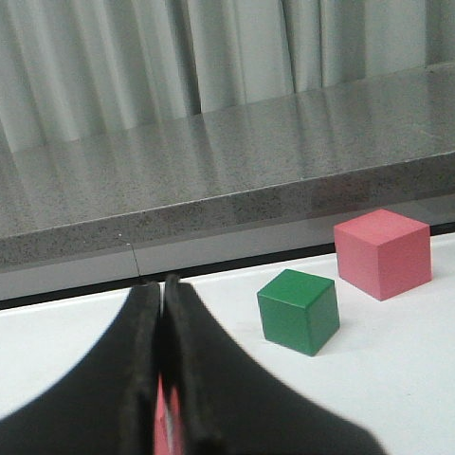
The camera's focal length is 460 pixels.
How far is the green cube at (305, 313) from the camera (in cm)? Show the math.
True span ≈ 7.4 cm
Edges: (258, 301), (339, 322)
Span in the image = sqrt((339 - 258)^2 + (322 - 301)^2) = 84 px
Depth = focal length * true span / span in the image = 460 * 7.4 / 84 = 40.5 cm
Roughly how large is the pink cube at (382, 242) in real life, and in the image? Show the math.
True span ≈ 9.2 cm
Edges: (379, 209), (387, 297)
Span in the image = sqrt((387 - 379)^2 + (297 - 209)^2) = 88 px
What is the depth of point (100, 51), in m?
1.122
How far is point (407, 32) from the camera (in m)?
1.069
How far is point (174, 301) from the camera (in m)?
0.107
